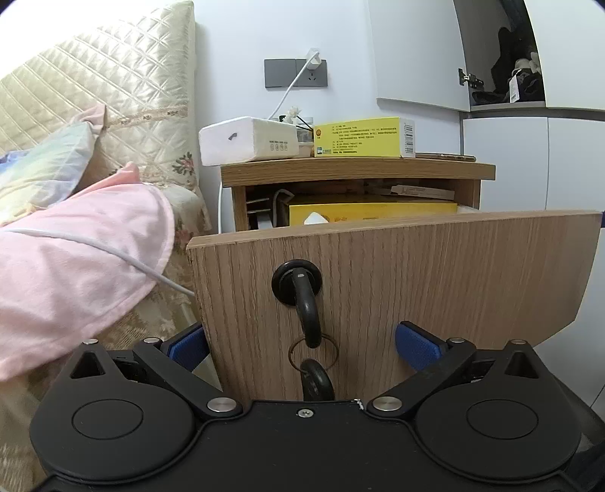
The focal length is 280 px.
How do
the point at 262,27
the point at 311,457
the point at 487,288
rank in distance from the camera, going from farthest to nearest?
the point at 262,27 → the point at 487,288 → the point at 311,457

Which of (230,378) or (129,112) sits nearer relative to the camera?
(230,378)

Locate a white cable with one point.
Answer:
(113,251)

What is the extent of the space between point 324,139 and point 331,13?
0.561 meters

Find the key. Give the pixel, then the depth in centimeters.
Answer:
(306,302), 10.4 centimeters

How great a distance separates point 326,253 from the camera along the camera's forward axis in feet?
0.394

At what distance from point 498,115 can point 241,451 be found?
959 millimetres

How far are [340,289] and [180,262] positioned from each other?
0.316 m

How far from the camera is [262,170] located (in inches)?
11.63

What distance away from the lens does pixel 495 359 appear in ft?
0.255

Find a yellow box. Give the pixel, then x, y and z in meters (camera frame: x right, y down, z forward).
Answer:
(361, 137), at (0.073, -0.157, 0.356)

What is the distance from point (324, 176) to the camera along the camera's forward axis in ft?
1.027

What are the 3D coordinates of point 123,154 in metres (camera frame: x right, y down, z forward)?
(-0.411, -0.221, 0.506)

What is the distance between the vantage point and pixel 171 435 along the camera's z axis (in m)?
0.044

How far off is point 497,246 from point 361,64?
0.758 meters

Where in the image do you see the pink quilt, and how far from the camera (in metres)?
(68, 272), 0.136 metres

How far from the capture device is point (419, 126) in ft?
2.529

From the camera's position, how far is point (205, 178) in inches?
26.78

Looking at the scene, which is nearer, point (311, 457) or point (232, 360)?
point (311, 457)

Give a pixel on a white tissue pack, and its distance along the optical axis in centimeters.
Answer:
[247, 140], 31.9 centimeters

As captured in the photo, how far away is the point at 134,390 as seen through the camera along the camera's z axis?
0.186 feet

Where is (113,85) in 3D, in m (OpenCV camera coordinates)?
(-0.450, -0.387, 0.449)
